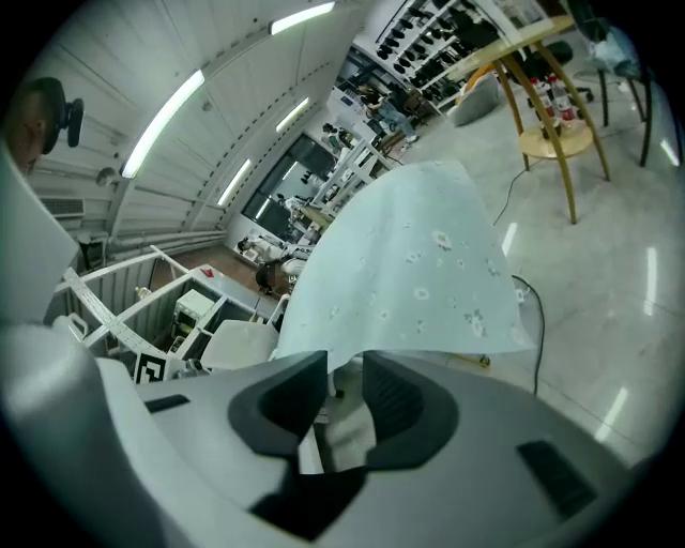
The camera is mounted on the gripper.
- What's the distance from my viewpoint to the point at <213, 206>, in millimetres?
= 3208
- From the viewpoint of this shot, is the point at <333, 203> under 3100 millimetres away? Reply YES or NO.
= YES
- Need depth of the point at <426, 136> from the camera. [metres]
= 2.167
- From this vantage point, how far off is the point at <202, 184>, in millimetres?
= 2379
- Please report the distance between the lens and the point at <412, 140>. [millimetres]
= 2613
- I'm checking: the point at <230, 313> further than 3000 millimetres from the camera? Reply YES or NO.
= NO
